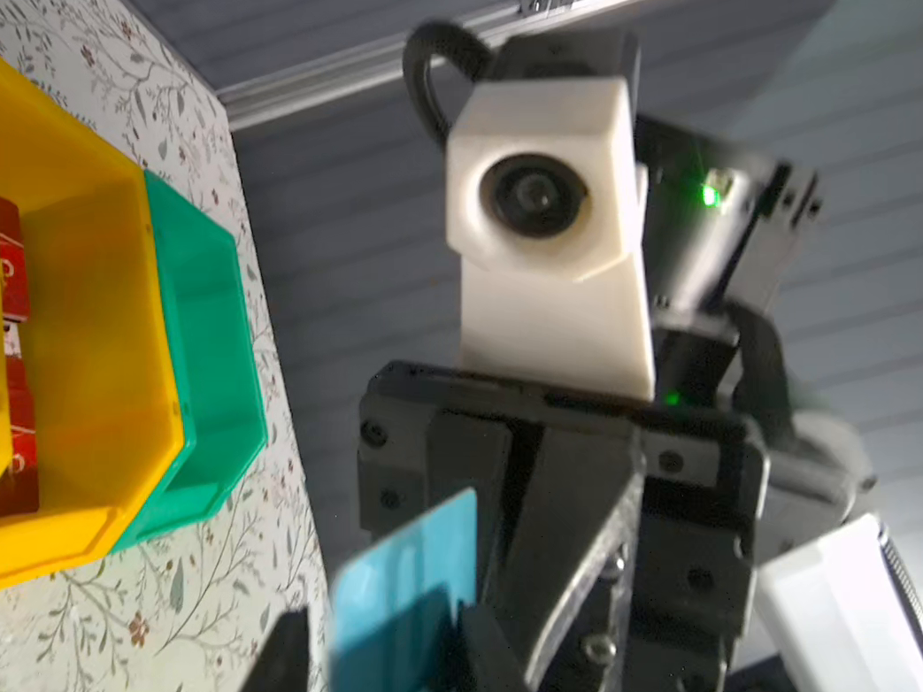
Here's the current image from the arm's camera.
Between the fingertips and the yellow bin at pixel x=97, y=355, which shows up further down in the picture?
In the picture, the fingertips appear further down.
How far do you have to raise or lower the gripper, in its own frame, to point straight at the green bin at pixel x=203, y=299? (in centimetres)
Move 9.5 cm down.
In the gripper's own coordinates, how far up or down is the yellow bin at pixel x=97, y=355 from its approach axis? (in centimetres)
Go 6.4 cm down.
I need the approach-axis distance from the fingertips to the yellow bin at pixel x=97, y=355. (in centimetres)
Something like 18.5 cm.
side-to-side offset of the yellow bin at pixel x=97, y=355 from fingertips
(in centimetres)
From here, 13.5 cm left.
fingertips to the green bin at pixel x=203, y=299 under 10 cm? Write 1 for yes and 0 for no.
0
